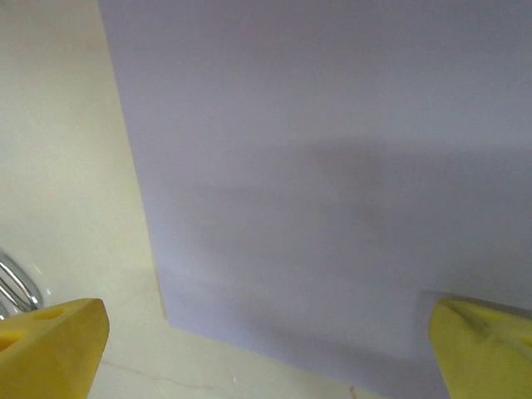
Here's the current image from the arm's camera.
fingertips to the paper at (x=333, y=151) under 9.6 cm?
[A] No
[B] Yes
B
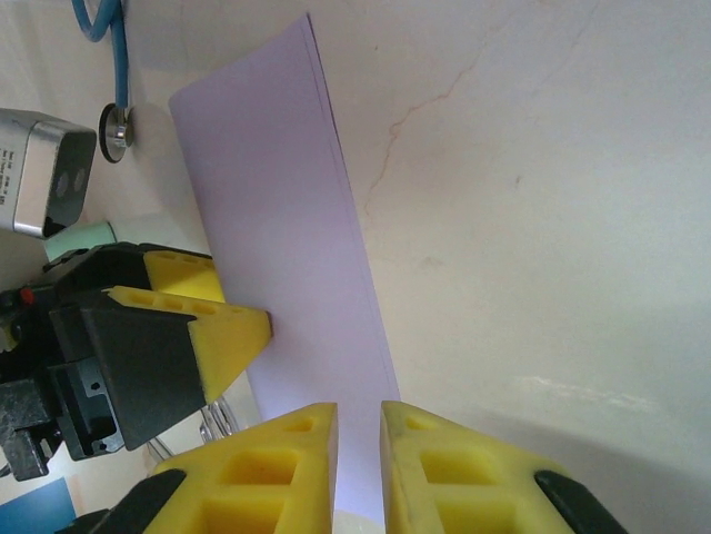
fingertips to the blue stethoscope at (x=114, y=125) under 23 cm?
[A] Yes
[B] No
B
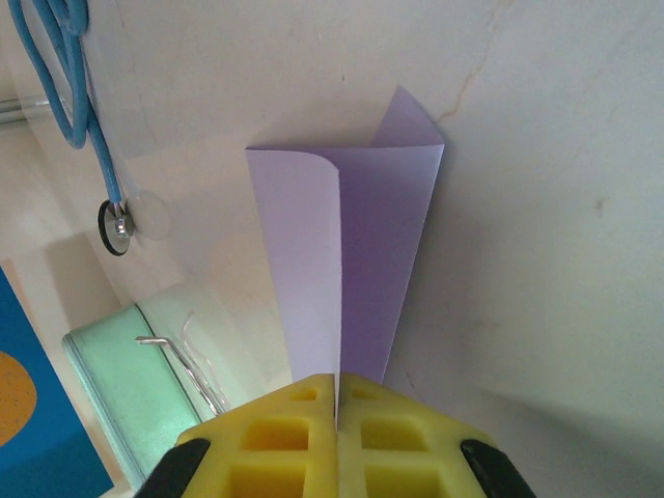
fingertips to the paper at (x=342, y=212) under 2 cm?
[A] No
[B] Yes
A
